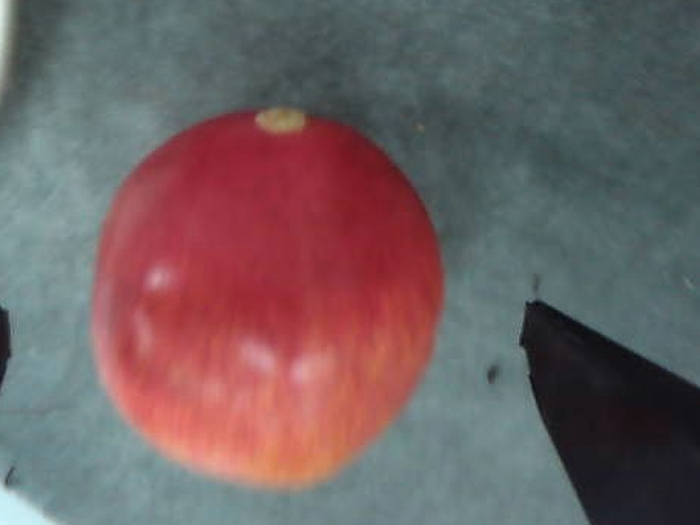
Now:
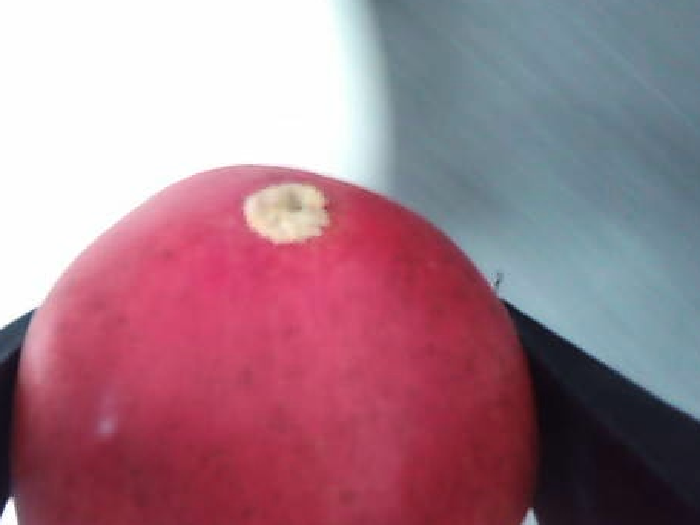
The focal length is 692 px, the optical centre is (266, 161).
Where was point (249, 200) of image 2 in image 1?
moved
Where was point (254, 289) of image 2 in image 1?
moved
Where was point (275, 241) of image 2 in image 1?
moved
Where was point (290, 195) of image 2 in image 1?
moved
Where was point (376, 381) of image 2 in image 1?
moved
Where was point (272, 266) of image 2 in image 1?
moved
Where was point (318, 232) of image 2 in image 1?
moved
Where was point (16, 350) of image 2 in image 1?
on the gripper
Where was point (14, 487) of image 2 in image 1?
on the gripper
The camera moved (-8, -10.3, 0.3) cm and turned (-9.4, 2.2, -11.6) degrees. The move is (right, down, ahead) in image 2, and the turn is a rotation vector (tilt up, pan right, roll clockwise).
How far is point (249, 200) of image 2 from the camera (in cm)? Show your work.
Match in image 1: it moved, so can't triangulate
Depth by eye ≈ 8.7 cm
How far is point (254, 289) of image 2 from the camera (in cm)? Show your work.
Match in image 1: it moved, so can't triangulate
Depth by eye ≈ 7.8 cm
